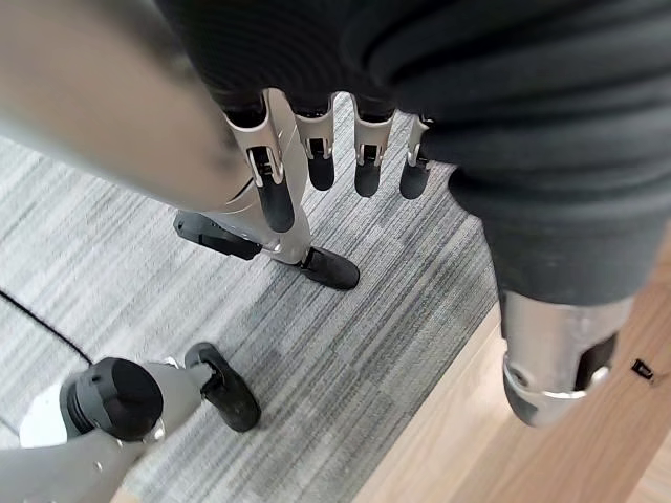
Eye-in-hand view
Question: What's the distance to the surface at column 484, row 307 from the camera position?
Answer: 59.4 centimetres

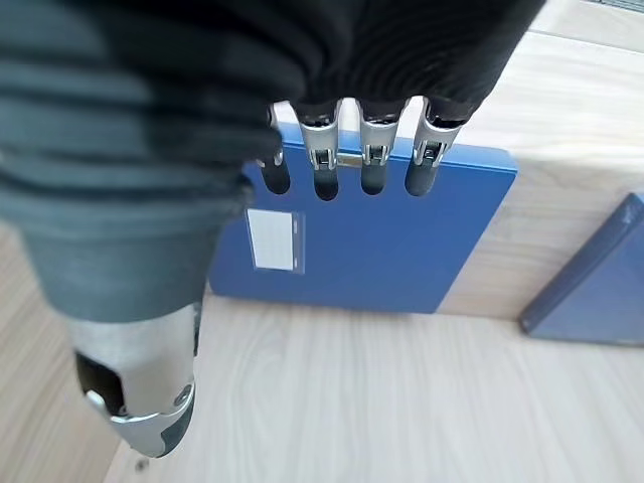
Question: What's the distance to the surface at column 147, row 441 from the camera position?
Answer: 8.8 centimetres

